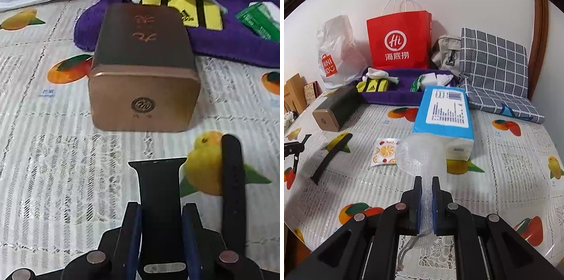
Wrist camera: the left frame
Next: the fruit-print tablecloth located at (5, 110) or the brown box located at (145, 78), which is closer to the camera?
brown box
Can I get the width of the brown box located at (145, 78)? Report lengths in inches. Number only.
3.0
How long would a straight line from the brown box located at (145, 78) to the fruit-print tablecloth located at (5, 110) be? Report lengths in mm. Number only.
148
